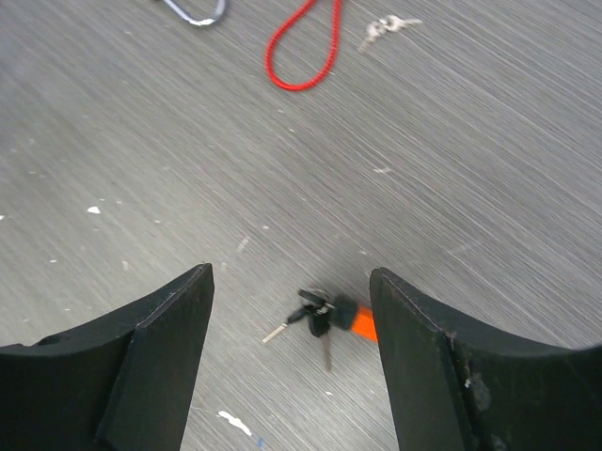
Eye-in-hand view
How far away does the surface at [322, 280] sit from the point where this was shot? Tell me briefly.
About 12.3in.
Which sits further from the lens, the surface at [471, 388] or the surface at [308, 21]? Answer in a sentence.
I think the surface at [308, 21].
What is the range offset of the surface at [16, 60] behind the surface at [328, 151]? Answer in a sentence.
The surface at [16, 60] sits 2.5in further back.
